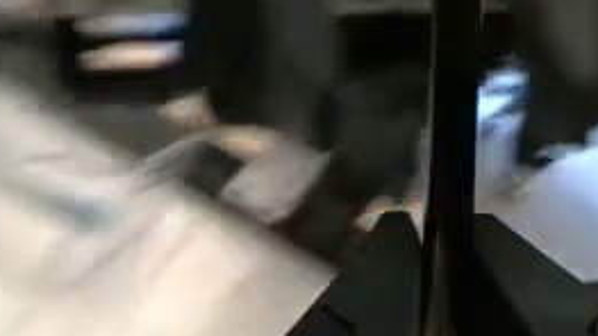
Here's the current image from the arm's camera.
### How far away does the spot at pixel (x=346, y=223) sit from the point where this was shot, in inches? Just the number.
26

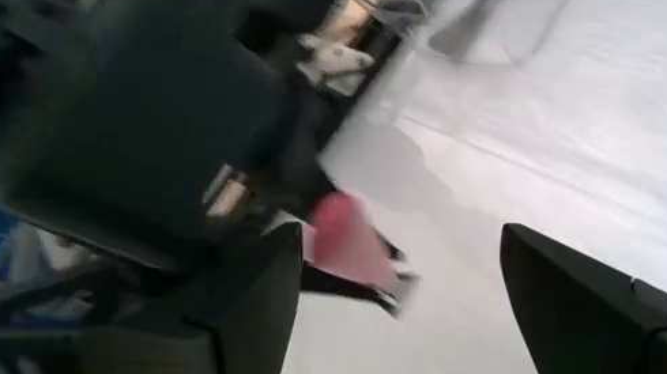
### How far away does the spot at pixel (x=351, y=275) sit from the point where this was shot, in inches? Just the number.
7

